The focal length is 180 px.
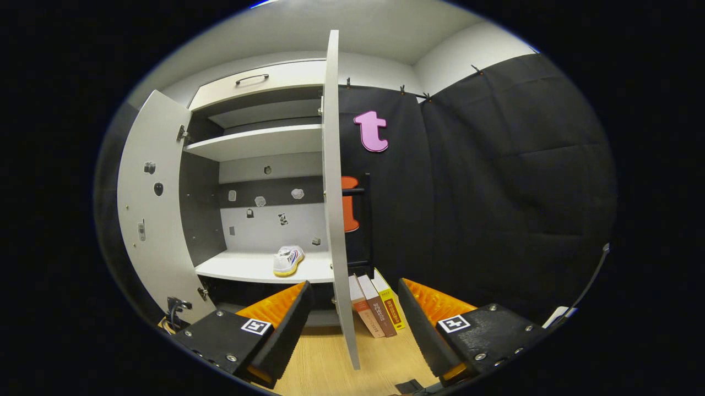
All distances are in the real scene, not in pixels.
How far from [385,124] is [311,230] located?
743 millimetres

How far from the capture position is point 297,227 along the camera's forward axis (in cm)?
68.5

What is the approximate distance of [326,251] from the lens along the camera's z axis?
25.99 inches

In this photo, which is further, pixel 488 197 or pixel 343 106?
pixel 343 106

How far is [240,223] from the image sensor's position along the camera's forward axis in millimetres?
638

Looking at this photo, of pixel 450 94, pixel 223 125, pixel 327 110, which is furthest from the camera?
pixel 450 94

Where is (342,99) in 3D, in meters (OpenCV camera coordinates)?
(-0.058, -0.671, 0.850)

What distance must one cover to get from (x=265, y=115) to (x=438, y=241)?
114.0cm

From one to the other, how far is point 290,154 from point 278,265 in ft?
1.609

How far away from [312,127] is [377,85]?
0.981 m

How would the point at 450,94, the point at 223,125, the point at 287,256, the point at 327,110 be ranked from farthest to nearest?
the point at 450,94 → the point at 223,125 → the point at 287,256 → the point at 327,110

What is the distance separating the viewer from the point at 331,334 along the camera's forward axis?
445 mm

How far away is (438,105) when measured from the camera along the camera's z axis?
868 millimetres

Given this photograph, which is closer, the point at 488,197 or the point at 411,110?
the point at 488,197

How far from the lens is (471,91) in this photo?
0.615 metres

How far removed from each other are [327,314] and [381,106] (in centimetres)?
118.9

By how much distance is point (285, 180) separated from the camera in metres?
0.670

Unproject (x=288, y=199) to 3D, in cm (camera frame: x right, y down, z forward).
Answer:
(-25.8, -1.1, 67.6)

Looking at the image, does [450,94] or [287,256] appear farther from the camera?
[450,94]

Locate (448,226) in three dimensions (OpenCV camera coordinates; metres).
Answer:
(0.533, 0.156, 0.880)

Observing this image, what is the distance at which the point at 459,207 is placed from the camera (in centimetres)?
81.5

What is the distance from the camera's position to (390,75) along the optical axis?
3.478 ft

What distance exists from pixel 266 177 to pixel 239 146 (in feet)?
0.697
